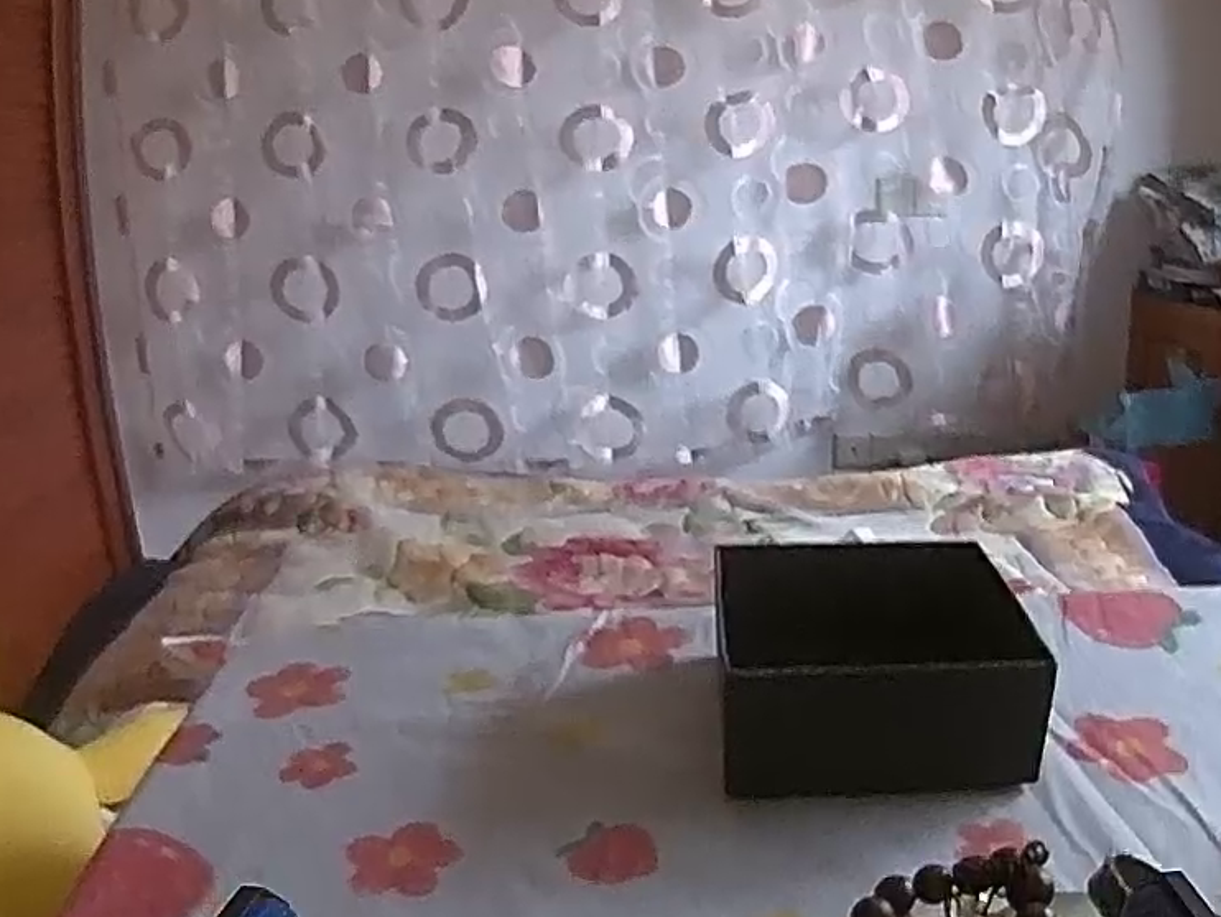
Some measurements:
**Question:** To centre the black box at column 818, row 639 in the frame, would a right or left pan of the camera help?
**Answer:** Right.

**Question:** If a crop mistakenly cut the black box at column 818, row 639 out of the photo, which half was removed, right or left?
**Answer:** Right.

